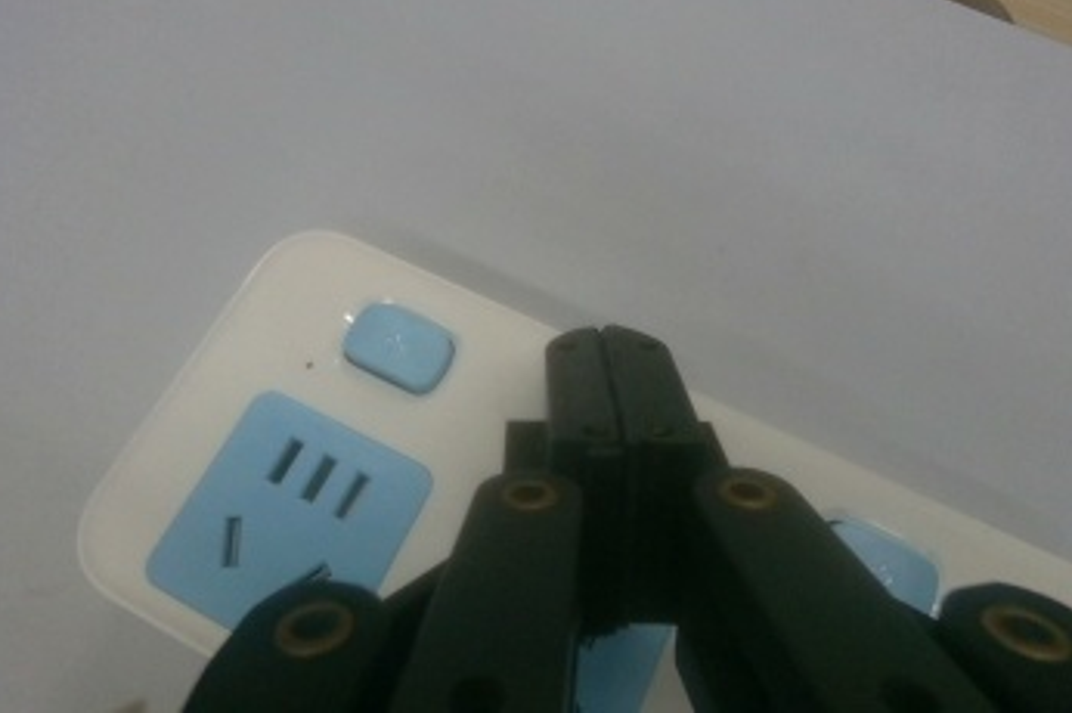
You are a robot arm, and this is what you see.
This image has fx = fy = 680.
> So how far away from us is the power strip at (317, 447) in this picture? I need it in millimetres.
About 110mm
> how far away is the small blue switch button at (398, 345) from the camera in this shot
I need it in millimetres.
About 115mm
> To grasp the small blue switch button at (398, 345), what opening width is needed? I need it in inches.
About 0.5in
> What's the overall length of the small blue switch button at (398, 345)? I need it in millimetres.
About 18mm
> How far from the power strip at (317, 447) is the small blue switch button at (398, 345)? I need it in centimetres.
About 2.1cm
